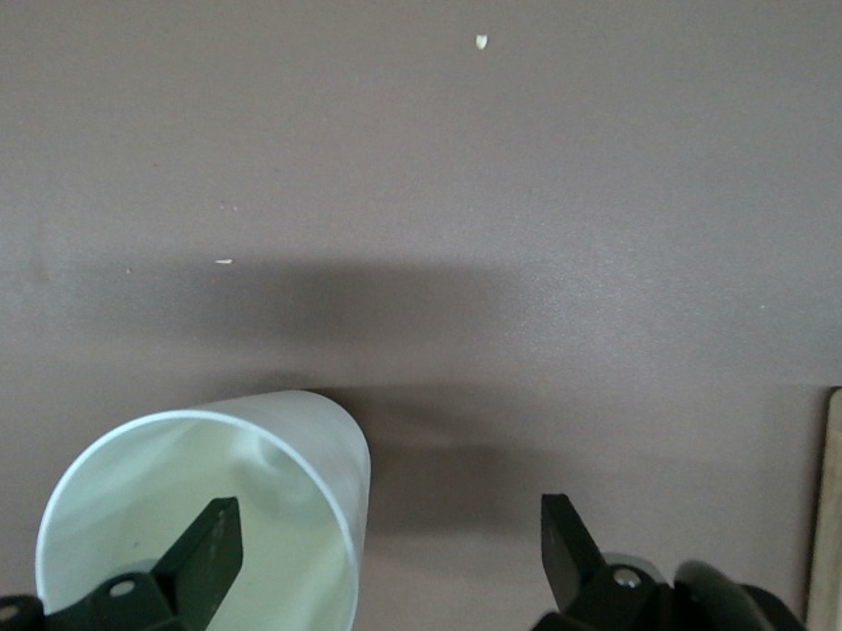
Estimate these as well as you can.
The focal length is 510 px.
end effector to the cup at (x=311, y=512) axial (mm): 31
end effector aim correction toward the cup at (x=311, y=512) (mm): left: 33, down: 19
